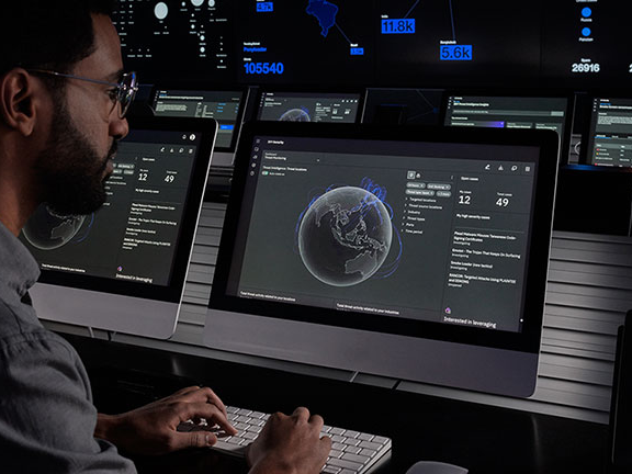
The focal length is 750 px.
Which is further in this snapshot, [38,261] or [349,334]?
[38,261]

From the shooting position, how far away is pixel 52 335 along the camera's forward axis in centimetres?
71

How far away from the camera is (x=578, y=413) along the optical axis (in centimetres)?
120

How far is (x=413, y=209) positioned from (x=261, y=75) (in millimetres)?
4310

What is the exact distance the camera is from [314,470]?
3.03 ft

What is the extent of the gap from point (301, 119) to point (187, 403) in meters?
3.57

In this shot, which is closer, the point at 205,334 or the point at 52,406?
the point at 52,406

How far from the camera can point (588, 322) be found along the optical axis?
1.23 m

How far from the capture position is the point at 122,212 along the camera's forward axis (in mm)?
1441

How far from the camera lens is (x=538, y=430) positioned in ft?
3.74

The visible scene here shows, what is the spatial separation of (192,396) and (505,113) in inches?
133

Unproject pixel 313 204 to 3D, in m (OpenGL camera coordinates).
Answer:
(0.00, 0.05, -1.27)

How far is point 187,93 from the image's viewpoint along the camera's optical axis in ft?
16.1

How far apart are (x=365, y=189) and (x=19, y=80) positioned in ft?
1.88

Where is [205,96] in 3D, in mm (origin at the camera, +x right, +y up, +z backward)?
(-713, 912, -4836)

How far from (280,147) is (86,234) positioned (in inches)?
17.4

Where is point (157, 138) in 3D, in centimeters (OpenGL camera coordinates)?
(-31, 19, -146)

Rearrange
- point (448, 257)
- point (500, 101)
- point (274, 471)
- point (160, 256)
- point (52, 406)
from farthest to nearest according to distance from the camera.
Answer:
point (500, 101)
point (160, 256)
point (448, 257)
point (274, 471)
point (52, 406)

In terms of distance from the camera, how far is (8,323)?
66cm

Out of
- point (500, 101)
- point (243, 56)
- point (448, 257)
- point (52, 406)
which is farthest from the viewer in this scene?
point (243, 56)

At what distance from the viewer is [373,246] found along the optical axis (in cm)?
121

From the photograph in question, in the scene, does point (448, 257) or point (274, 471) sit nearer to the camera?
point (274, 471)

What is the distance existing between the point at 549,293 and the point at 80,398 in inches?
32.9
